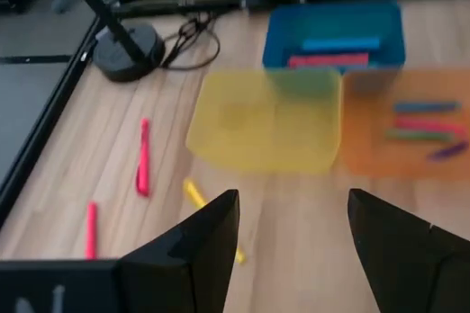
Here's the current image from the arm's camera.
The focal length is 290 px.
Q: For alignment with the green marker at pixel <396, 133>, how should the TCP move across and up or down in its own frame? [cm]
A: It's 15.8 cm right and 5.1 cm down in the gripper's frame.
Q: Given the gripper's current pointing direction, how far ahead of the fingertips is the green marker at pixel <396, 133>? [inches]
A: 10.9 in more.
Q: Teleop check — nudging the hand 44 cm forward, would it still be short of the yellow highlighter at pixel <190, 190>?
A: no
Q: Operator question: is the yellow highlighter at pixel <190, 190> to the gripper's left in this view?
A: yes
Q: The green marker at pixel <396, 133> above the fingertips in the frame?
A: Yes.
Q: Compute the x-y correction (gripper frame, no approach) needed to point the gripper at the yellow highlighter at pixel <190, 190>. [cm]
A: Go 11.8 cm left and 12.4 cm down.
